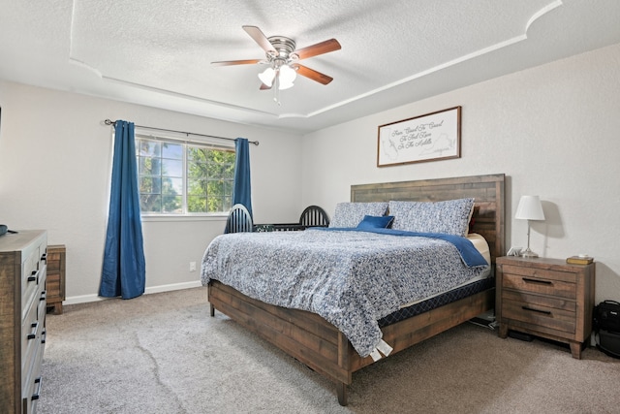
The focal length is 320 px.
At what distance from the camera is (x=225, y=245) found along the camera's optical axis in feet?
9.52

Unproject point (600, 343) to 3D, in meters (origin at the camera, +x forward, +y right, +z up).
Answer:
(2.40, 2.19, -1.03)

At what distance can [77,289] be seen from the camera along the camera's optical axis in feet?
11.9

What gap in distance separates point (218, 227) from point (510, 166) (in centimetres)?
371

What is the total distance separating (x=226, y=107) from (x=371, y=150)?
2029 mm

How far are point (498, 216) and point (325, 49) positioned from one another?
225 centimetres

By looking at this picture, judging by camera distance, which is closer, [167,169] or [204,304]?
[204,304]

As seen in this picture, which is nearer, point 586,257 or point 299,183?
point 586,257

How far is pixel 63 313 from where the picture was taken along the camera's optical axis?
10.6 ft

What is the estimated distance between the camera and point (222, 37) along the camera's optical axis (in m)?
2.49

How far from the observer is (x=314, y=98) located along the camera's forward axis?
3.89m

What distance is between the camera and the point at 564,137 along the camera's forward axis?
273 cm

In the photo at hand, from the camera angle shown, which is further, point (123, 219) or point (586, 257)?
point (123, 219)

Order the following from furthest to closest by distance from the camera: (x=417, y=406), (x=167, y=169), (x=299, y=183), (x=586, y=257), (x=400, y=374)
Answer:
1. (x=299, y=183)
2. (x=167, y=169)
3. (x=586, y=257)
4. (x=400, y=374)
5. (x=417, y=406)

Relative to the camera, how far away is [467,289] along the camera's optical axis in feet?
8.45

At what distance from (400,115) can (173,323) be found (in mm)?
3458

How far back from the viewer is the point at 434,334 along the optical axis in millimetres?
2281

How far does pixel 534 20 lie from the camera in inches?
87.0

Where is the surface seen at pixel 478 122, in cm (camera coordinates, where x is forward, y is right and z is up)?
(331, 175, 88)

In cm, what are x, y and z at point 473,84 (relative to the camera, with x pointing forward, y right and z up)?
(334, 171, 128)

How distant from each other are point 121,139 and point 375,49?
120 inches

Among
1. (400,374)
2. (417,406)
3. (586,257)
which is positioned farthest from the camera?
(586,257)

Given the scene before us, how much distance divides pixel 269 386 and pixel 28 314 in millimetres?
1273
